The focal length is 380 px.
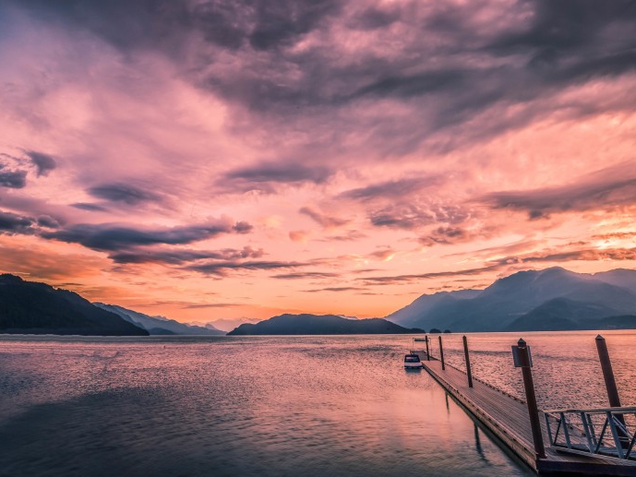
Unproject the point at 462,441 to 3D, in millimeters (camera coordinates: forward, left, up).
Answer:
(24543, -9089, -12878)

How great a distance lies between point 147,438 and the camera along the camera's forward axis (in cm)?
2460

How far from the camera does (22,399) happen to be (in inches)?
1508

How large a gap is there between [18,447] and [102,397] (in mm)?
19995

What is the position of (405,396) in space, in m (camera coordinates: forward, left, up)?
(41.12, -9.24, -16.91)

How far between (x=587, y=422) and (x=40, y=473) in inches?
1001

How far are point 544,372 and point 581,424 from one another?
42.5 metres

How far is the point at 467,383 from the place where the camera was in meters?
43.7

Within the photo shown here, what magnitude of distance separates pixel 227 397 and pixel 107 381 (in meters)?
24.4

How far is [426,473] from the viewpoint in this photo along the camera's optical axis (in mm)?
18801

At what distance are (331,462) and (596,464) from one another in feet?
38.3

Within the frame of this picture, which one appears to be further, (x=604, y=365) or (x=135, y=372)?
(x=135, y=372)

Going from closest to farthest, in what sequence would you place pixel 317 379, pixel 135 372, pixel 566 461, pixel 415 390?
pixel 566 461
pixel 415 390
pixel 317 379
pixel 135 372

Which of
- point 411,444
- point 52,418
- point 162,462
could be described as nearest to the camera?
point 162,462

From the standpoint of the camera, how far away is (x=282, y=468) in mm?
19452

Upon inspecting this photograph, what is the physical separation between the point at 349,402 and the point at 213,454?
18.4 metres

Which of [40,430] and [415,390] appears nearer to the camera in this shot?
[40,430]

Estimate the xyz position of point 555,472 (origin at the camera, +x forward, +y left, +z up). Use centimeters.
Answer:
(1713, -1029, -1025)

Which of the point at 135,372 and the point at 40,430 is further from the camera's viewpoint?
the point at 135,372

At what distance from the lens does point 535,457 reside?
17781 millimetres

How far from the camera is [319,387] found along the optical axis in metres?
47.1

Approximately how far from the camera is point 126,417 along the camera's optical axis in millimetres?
30644

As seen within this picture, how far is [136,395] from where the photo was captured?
42.0m
